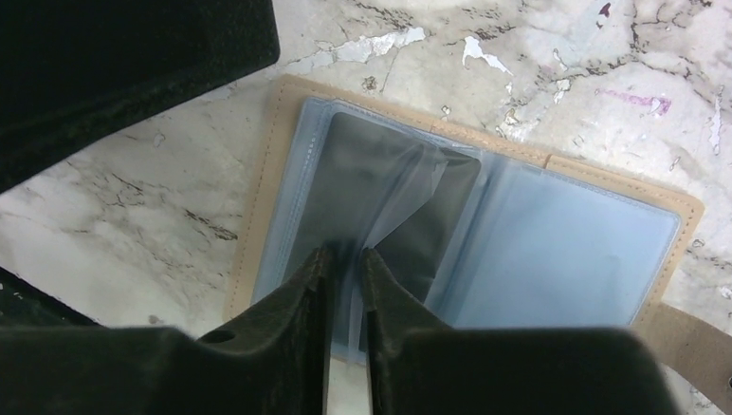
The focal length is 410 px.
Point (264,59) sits 64 millimetres from the camera.
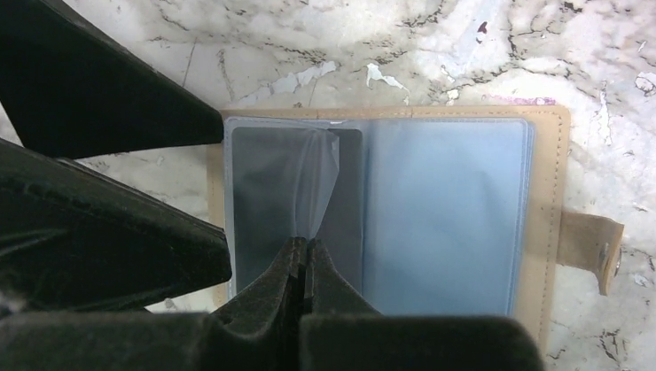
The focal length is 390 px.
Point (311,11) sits 176 millimetres from the camera.
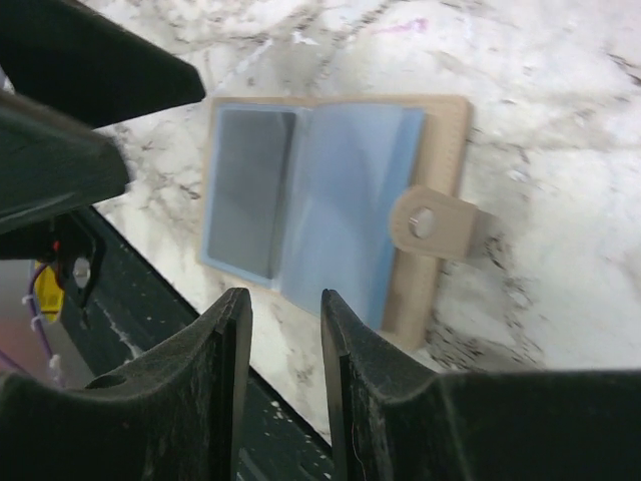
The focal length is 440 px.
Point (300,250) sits 219 millimetres from the camera.
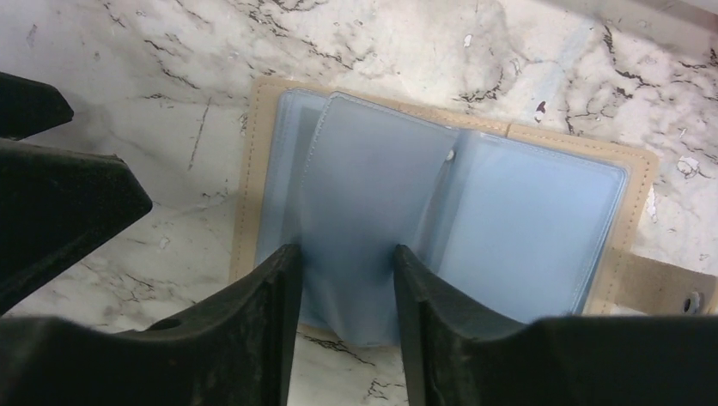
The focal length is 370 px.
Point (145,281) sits 170 millimetres from the camera.
